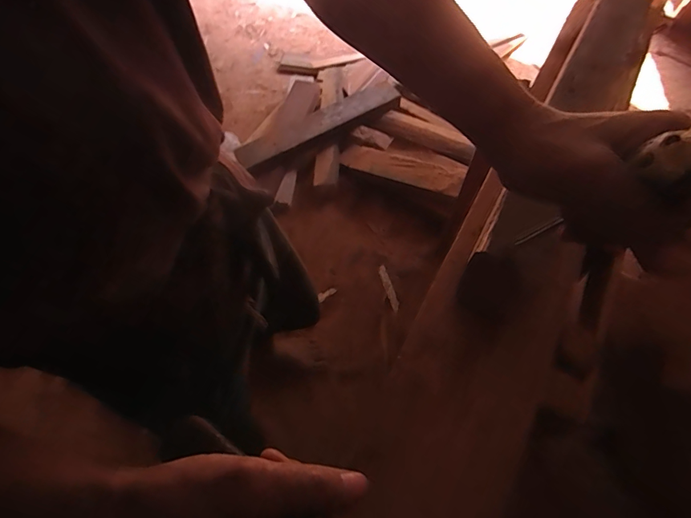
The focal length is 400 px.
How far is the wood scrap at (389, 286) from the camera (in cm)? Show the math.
Opposite edges: (380, 265), (397, 312)
True size: about 16.7 cm
Size in the image = sqrt((397 - 380)^2 + (312 - 265)^2) = 50 px
Depth = focal length * true size / size in the image = 400 * 16.7 / 50 = 133.6 cm
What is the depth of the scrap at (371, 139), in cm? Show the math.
Opposite edges: (351, 132), (390, 145)
True size: about 17.4 cm
Size in the image = sqrt((390 - 351)^2 + (145 - 132)^2) = 41 px
Depth = focal length * true size / size in the image = 400 * 17.4 / 41 = 169.8 cm
